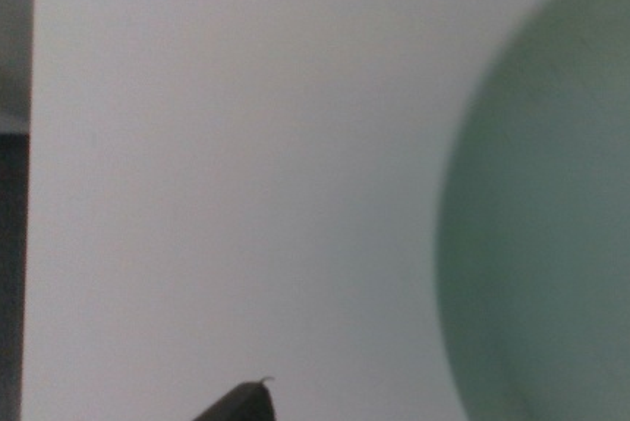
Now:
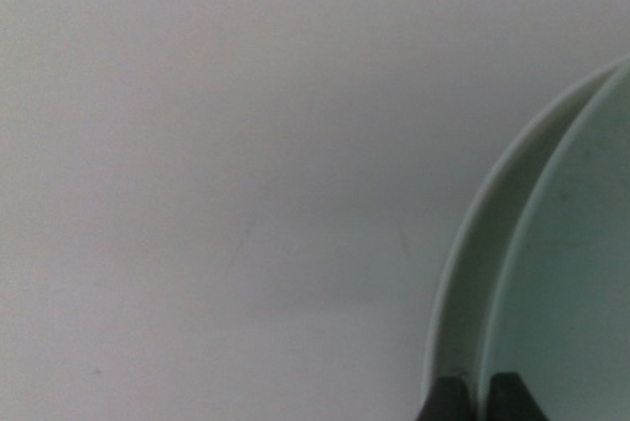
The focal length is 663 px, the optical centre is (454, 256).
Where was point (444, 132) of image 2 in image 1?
out of view
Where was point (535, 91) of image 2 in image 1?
out of view
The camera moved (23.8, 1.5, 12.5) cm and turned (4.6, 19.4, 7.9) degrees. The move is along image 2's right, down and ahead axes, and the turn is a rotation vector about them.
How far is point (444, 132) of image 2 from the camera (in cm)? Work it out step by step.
Same point in image 1: out of view, so can't triangulate
Depth by eye ≈ 17.2 cm
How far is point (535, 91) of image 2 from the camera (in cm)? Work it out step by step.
Same point in image 1: out of view, so can't triangulate
Depth by eye ≈ 18.3 cm
